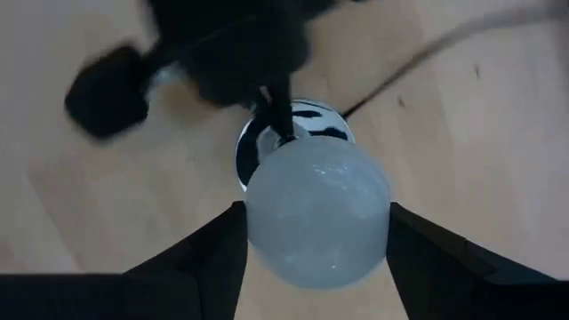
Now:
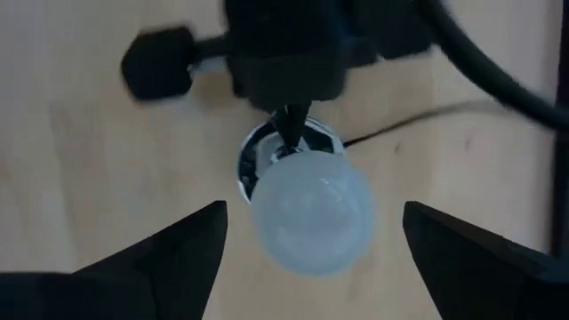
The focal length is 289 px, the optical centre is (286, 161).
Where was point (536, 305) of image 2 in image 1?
on the gripper
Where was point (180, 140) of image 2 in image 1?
[170, 166]
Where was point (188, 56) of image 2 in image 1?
moved
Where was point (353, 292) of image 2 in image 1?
hidden
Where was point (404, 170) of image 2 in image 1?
[415, 122]
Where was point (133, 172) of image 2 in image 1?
[134, 212]
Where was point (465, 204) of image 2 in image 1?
[492, 138]
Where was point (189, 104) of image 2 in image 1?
[166, 125]
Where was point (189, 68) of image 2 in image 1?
moved
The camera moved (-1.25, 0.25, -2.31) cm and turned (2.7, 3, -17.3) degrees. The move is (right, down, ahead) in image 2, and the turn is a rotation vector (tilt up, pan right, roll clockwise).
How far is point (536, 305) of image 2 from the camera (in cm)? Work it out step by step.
Same point in image 1: it moves with the camera, so can't triangulate
Depth ≈ 5.5 cm
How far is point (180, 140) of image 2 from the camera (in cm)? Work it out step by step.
Same point in image 1: (170, 166)
Lens distortion: small
Corrected for the turn = (170, 166) rotated by (-2.7, -3, 17.3) degrees = (154, 142)
Disparity in x = 154 − 180 = -26 px
Pixels from centre = 154 − 286 = -132 px
Depth = (focal length × move right − pixels from centre × move ahead) ÷ disparity = (289 × (-1.25) − (-132) × (-2.31)) ÷ (-26) = (-361.25 − 304.92) ÷ (-26) = -666.17 ÷ (-26) = 25.6 cm
